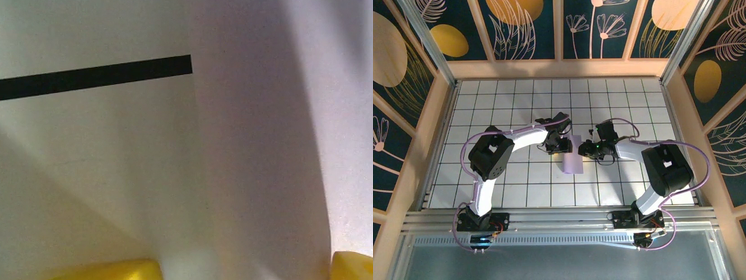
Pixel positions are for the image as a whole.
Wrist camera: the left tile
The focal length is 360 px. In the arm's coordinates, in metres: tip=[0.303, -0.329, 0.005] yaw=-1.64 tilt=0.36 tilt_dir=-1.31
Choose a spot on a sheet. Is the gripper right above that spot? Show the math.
Sheet: at (369, 96)
Where the gripper would land: (237, 265)
Error right in the picture ≈ 0.033 m
Error up in the picture ≈ 0.043 m
Picture right, in the arm's axes = (cos(yaw), sin(yaw)) = (cos(-1.64), sin(-1.64)) = (-0.069, -0.998)
Picture up, in the arm's axes = (-sin(yaw), cos(yaw)) = (0.998, -0.069)
Move = error right × picture right + error up × picture up = 0.033 × (-0.069, -0.998) + 0.043 × (0.998, -0.069) = (0.041, -0.036) m
Goal = tip + move = (0.303, -0.329) + (0.041, -0.036) = (0.344, -0.365) m
Distance to move = √(0.041² + (-0.036)²) = 0.055 m
Lined up (within 0.02 m)? 0.055 ≥ 0.02, so no
